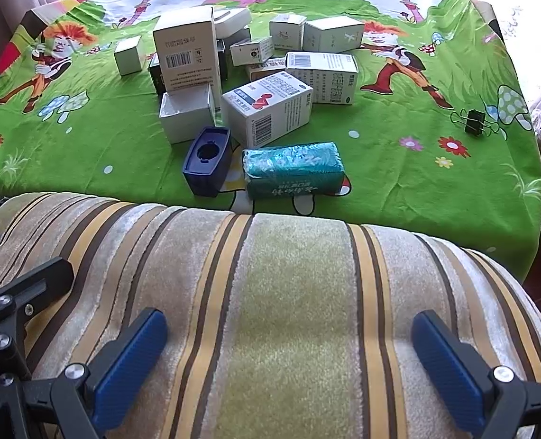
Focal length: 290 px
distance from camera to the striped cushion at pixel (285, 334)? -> 103 millimetres.
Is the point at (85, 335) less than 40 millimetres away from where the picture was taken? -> No.
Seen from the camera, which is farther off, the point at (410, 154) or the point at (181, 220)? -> The point at (410, 154).
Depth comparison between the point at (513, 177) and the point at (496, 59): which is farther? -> The point at (496, 59).
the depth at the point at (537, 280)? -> 255 millimetres.
